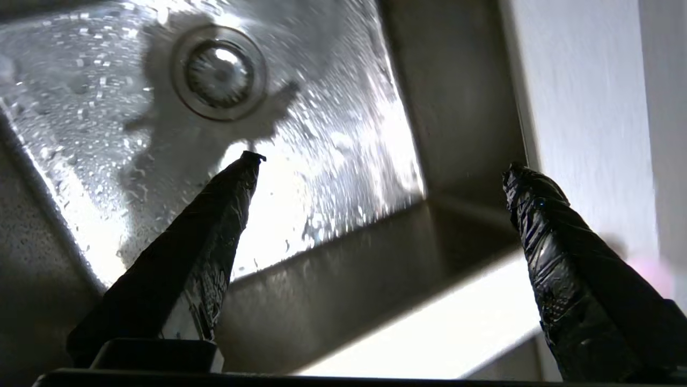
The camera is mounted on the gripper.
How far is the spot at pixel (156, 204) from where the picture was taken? 17.7 inches
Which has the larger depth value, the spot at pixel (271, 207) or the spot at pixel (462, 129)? The spot at pixel (271, 207)
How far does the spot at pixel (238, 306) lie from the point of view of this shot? 18.0 inches
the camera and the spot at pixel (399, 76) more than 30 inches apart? No
